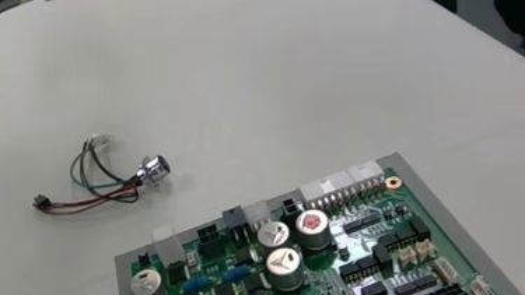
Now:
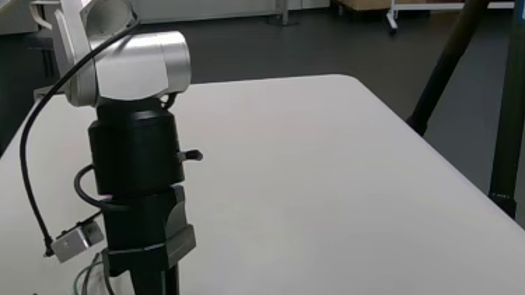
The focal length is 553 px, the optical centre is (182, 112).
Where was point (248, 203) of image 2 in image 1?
[208, 60]
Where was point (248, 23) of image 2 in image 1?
out of view
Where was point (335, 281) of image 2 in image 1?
[296, 106]
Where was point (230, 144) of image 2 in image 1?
[181, 11]
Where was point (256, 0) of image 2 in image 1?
out of view
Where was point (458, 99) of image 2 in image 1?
out of view
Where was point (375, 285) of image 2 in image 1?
[331, 100]
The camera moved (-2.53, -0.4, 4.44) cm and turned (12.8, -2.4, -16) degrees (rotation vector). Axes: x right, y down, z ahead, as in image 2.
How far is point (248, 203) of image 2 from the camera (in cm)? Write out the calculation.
Match in image 1: (208, 60)
Lens distortion: small
With the camera's turn undone = (208, 60) rotated by (-12.8, 2.4, 16) degrees = (227, 195)
Parallax in x = 227 - 248 = -21 px
Pixels from centre = 227 - 182 = 45 px
Depth = (focal length * move right - pixels from centre * move ahead) / parallax = (553 * (-2.53) - 45 * 4.44) / (-21) = (-1399.09 - 199.8) / (-21) = -1598.89 / (-21) = 76.1 cm
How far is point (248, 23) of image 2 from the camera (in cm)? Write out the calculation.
Match in image 1: out of view, so can't triangulate
Estimated depth ≈ 530.6 cm
